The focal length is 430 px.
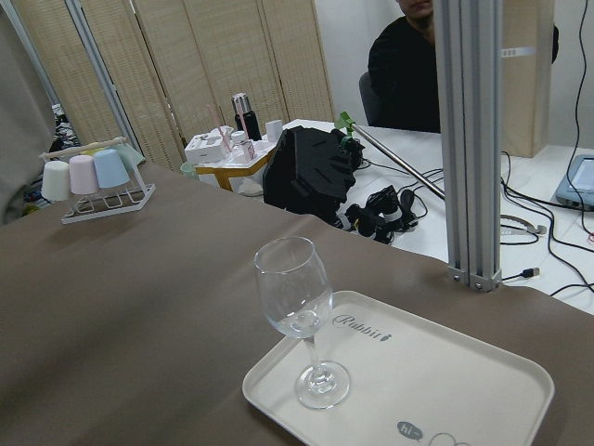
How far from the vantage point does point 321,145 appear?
3.545ft

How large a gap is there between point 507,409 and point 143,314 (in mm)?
561

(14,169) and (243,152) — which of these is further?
(14,169)

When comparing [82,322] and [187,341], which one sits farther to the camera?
[82,322]

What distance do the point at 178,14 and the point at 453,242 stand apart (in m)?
1.823

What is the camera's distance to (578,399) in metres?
0.441

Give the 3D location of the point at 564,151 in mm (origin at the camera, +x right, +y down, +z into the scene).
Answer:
(686, -179, 1101)

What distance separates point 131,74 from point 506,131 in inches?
57.23

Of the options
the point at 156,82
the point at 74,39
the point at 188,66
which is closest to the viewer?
the point at 74,39

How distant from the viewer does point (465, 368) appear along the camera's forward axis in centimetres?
50.1

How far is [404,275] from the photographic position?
66.4cm

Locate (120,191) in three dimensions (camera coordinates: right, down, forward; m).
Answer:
(-0.488, -0.082, 1.178)

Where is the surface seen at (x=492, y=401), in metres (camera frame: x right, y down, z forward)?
(0.208, 0.193, 0.458)

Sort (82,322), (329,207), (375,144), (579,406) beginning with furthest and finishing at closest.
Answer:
(375,144)
(329,207)
(82,322)
(579,406)

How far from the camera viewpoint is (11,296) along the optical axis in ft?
2.899

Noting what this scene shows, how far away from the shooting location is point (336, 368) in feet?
1.764

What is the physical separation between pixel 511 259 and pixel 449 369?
15.06 inches

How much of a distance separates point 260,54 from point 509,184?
5.502 feet

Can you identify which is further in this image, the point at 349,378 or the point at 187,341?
the point at 187,341

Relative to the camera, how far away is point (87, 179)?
107.6cm

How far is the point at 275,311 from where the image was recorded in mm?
432

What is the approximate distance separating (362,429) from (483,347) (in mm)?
175

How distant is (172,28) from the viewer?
190.8cm
